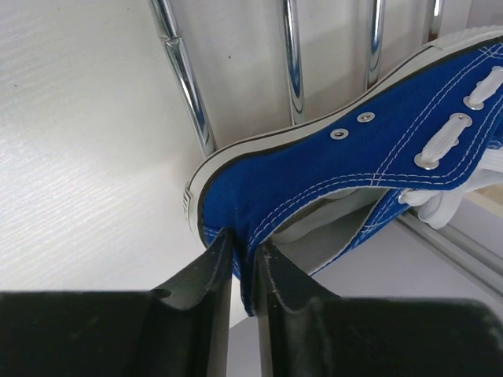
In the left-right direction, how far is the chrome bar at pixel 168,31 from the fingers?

Left by 3.6 cm

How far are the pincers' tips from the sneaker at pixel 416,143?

8.7 cm

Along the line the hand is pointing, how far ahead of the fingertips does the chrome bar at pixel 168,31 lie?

7.3 cm

